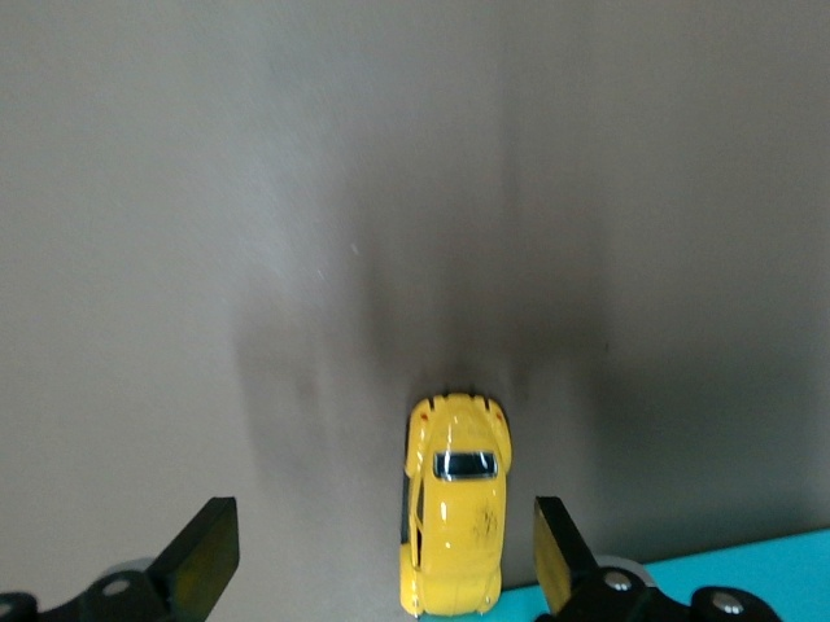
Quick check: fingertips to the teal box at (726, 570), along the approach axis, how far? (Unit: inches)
around 3.1 inches
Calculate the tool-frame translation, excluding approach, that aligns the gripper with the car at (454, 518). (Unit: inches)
1.0 inches to the right / 1.0 inches down
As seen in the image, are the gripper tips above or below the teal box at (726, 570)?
above
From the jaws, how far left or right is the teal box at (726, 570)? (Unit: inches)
6.4 inches to the right
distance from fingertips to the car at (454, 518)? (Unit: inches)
around 2.2 inches
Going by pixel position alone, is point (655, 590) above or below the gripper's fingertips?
below
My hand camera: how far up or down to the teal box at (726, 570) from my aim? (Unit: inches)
2.8 inches down
